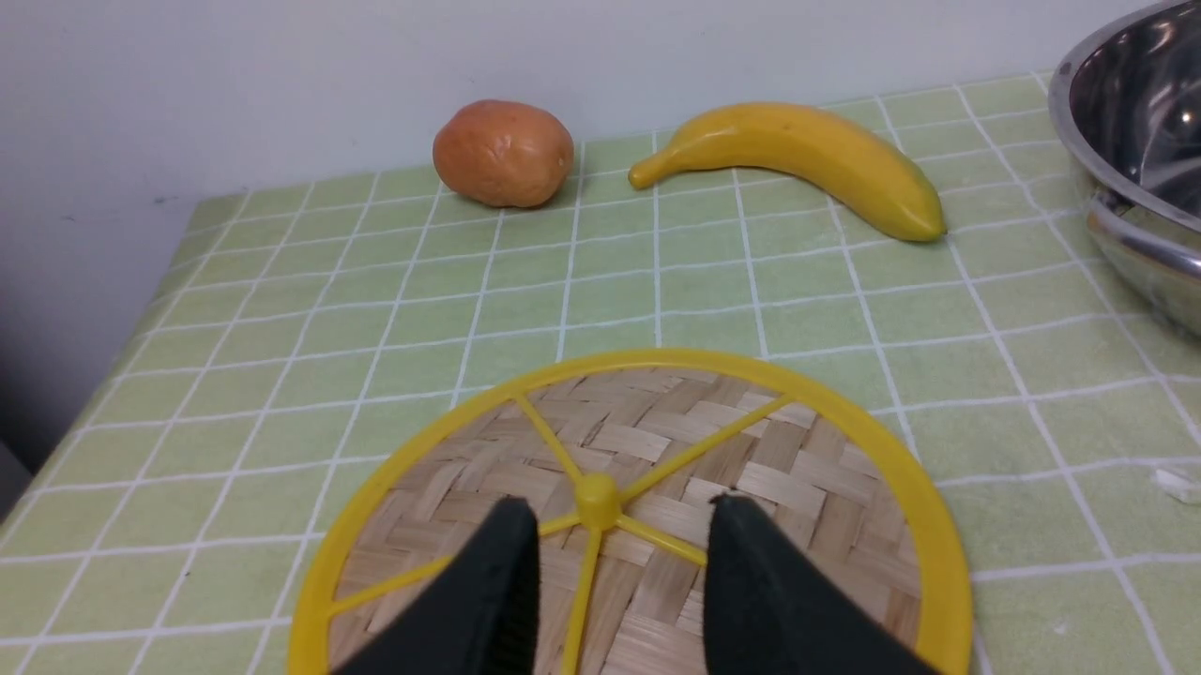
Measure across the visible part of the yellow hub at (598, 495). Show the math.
Actual size ~ 1.9 cm
Edges: (598, 472), (598, 529)
Size in pixels = 529 - 472 = 57 px
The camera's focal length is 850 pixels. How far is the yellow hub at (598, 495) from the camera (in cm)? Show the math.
Distance = focal length * actual size / size in pixels = 850 * 1.9 / 57 = 28.3 cm
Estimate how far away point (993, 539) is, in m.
0.262
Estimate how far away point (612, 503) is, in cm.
27.9
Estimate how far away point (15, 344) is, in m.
0.645
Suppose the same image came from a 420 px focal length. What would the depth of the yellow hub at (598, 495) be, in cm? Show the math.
Distance = focal length * actual size / size in pixels = 420 * 1.9 / 57 = 14.0 cm
